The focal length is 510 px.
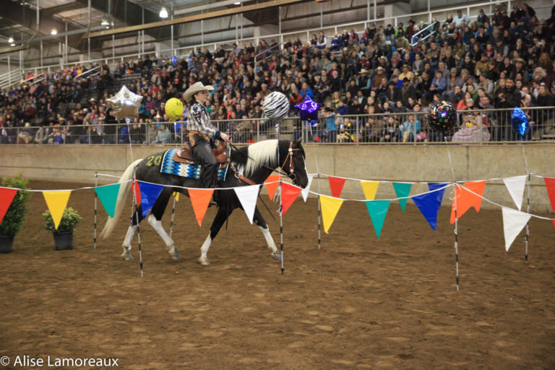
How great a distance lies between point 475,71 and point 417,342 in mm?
12331

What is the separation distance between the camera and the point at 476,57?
15.3m

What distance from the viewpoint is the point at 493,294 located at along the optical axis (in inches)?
234

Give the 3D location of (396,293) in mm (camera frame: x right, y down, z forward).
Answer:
(1409, 1289, 5996)

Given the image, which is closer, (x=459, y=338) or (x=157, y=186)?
(x=459, y=338)

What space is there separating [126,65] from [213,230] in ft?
79.1

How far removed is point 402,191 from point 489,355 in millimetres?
3871

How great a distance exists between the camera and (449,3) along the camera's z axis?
21.7 meters

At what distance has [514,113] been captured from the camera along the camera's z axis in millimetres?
11398

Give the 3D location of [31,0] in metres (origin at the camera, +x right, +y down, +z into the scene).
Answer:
(-16.20, -12.15, 33.31)

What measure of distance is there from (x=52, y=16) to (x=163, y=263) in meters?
33.9

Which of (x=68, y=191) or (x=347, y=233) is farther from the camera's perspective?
(x=347, y=233)

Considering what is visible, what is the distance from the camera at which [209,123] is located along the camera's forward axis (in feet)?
25.6

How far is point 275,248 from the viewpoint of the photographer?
25.8 ft

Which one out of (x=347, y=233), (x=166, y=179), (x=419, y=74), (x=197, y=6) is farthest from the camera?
(x=197, y=6)

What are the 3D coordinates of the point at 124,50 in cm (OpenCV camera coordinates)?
(-1058, -933, 3503)

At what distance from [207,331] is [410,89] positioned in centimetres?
1206

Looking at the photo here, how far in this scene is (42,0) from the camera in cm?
3350

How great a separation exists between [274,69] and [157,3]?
1504 cm

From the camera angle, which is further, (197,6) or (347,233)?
(197,6)

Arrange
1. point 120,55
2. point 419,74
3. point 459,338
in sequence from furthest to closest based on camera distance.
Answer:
1. point 120,55
2. point 419,74
3. point 459,338

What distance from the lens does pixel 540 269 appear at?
710 centimetres

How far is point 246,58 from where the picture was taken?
22.9m
